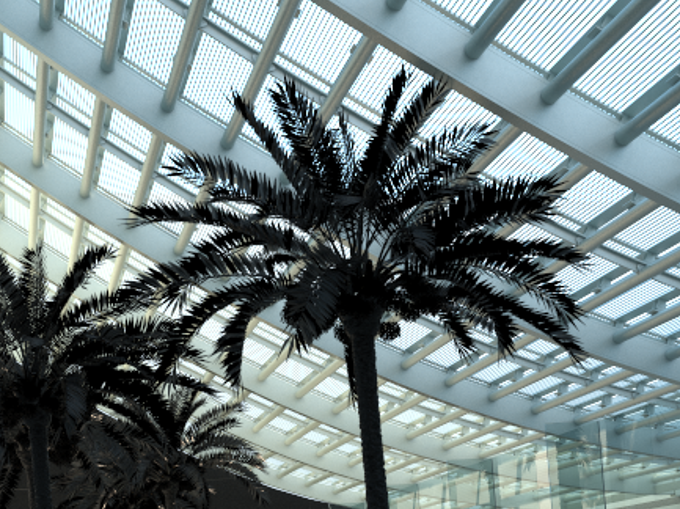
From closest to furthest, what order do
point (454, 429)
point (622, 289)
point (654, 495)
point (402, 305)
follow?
point (654, 495), point (402, 305), point (622, 289), point (454, 429)

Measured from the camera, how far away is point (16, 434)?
24.3 m

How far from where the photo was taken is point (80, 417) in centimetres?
1825

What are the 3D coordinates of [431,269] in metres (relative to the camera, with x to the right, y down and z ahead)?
(0.95, 0.15, 14.63)

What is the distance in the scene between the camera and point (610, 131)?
52.0ft

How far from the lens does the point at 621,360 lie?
2186 centimetres

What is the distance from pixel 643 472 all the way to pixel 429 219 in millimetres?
4946

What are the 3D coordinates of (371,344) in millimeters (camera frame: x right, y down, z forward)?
(334, 965, 15138)

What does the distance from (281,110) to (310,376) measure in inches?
666

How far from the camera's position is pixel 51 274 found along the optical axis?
32.4m

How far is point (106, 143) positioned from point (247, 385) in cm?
1003

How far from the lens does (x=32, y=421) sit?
19.7 metres

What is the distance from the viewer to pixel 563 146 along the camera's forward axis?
1578cm

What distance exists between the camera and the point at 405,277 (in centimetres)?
1618

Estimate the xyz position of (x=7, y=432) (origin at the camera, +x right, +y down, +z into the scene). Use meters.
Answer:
(-5.85, 3.15, 24.82)

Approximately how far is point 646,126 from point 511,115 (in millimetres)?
1486

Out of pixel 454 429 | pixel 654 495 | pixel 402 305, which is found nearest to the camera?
pixel 654 495

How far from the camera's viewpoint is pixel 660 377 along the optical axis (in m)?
22.1

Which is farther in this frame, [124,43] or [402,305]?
[124,43]

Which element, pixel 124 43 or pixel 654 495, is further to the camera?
pixel 124 43

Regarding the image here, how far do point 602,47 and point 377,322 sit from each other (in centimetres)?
365

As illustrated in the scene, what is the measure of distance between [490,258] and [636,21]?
311 cm
